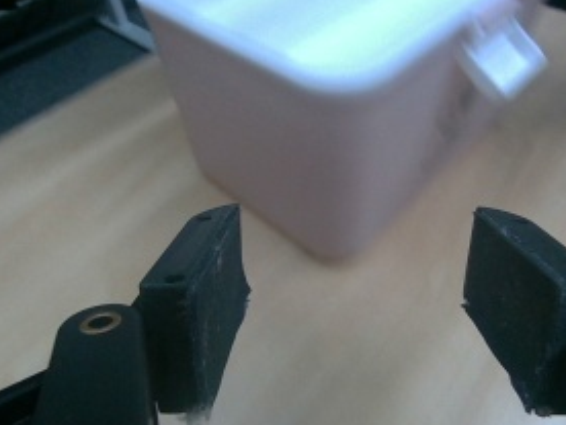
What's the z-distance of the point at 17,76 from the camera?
It's about 1.624 meters away.
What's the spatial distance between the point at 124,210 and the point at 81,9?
They're about 1.964 meters apart.
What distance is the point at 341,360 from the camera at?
Roughly 0.233 meters.
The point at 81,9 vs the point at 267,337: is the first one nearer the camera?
No.
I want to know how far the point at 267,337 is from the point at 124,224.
Just about 0.132 meters.
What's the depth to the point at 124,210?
The camera is 0.318 meters from the point at 124,210.
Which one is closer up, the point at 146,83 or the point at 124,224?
The point at 124,224 is in front.
